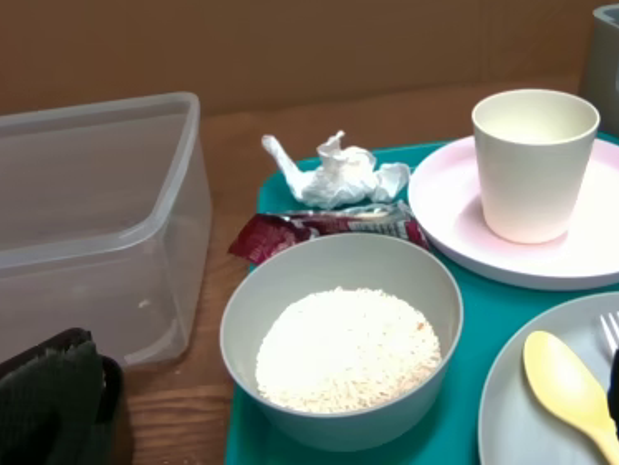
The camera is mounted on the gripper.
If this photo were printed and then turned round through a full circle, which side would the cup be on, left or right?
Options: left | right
right
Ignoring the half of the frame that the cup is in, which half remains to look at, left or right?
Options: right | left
left
